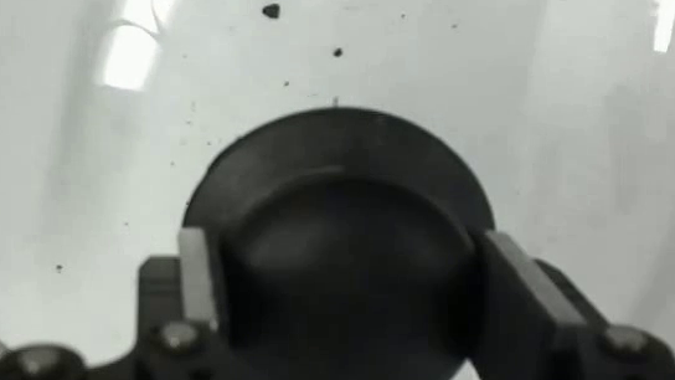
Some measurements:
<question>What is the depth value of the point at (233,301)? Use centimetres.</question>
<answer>About 15.9 centimetres.</answer>
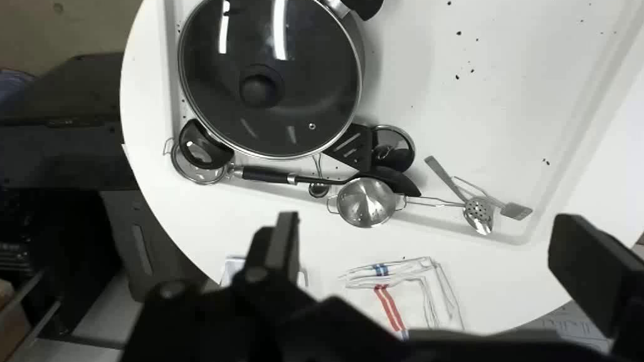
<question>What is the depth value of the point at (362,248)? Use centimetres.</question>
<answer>About 87.1 centimetres.</answer>
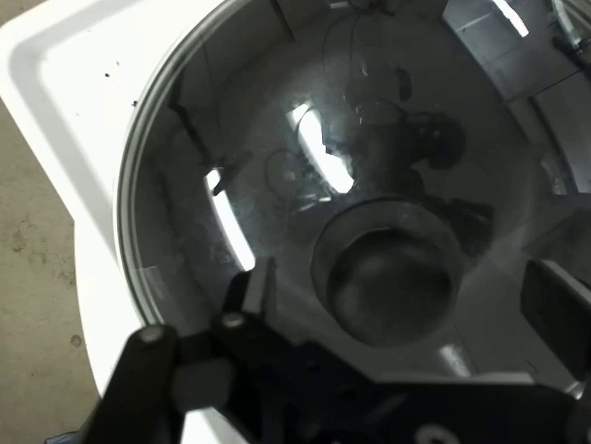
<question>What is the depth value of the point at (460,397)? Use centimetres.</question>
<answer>About 9.2 centimetres.</answer>
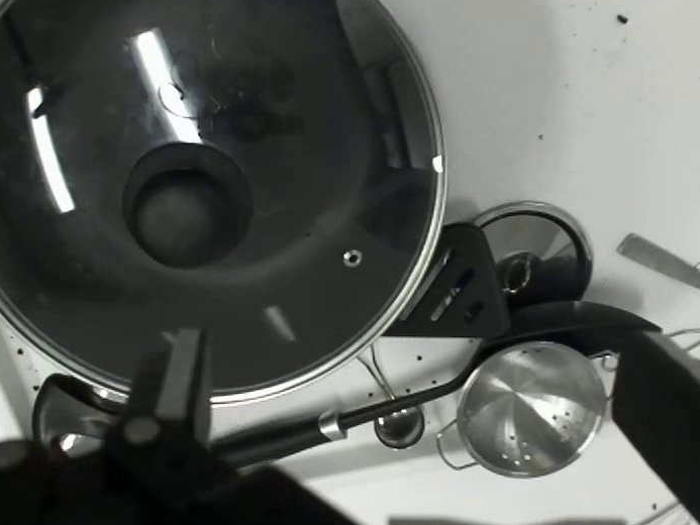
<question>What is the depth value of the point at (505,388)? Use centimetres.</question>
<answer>About 47.5 centimetres.</answer>
